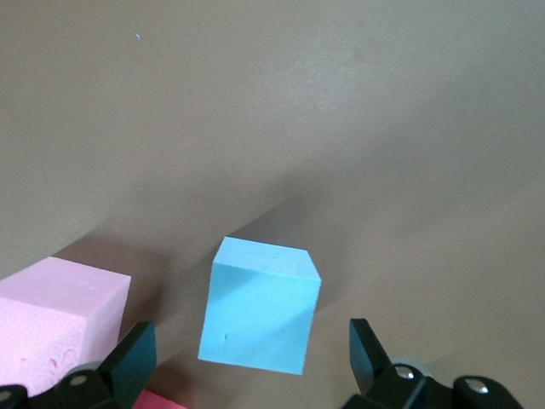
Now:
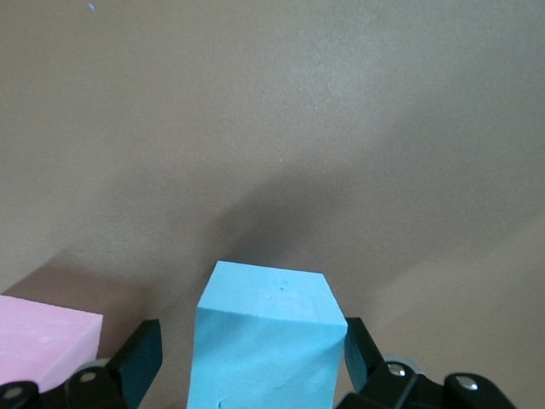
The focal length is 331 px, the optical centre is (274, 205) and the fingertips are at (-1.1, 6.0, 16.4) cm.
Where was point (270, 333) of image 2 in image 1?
[265, 282]
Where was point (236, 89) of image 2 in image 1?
[245, 103]
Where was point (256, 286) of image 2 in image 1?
[255, 254]
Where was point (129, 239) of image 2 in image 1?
[155, 217]
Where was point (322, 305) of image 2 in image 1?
[304, 268]
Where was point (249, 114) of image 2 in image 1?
[255, 123]
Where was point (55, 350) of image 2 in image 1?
[100, 296]
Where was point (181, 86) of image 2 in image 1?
[203, 99]
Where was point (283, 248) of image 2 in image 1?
[277, 229]
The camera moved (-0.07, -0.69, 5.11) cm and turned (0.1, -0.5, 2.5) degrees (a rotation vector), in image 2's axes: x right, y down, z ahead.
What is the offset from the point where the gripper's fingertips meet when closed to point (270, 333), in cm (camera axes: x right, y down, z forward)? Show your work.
In image 1: (265, 282)
Lens distortion: small
Without the rotation = (265, 282) rotated by (-0.1, 0.5, -2.5) degrees = (271, 283)
Parallax in y = 283 − 333 = -50 px
Pixels from centre = 283 − 205 = 78 px
Depth = (focal length × move down − pixels from centre × move ahead) ÷ parallax = (331 × (-0.69) − 78 × 5.11) ÷ (-50) = (-228.39 − 398.58) ÷ (-50) = -626.97 ÷ (-50) = 12.5 cm
Right of the camera = (x − centre x) × depth ÷ focal length = (270 − 274) × 12.5 ÷ 331 = -0.2 cm
Down from the camera = (y − centre y) × depth ÷ focal length = (333 − 205) × 12.5 ÷ 331 = 4.8 cm
Offset = (right, down, depth) − fingertips = (-0.2, 4.8, 12.5) − (-1.1, 6.0, 16.4) = (0.9, -1.2, -3.9) cm
Between the fingers? maybe
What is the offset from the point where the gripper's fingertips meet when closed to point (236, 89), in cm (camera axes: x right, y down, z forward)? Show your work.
In image 1: (245, 103)
Lens distortion: small
Without the rotation = (245, 103) rotated by (-0.1, 0.5, -2.5) degrees = (244, 105)
Parallax in y = 105 − 89 = 16 px
Pixels from centre = 105 − 205 = -100 px
Depth = (focal length × move down − pixels from centre × move ahead) ÷ parallax = (331 × (-0.69) − (-100) × 5.11) ÷ 16 = (-228.39 − (-511)) ÷ 16 = 282.61 ÷ 16 = 17.7 cm
Right of the camera = (x − centre x) × depth ÷ focal length = (236 − 274) × 17.7 ÷ 331 = -2.0 cm
Down from the camera = (y − centre y) × depth ÷ focal length = (89 − 205) × 17.7 ÷ 331 = -6.2 cm
Offset = (right, down, depth) − fingertips = (-2.0, -6.2, 17.7) − (-1.1, 6.0, 16.4) = (-0.9, -12.2, 1.3) cm
Between the fingers? no
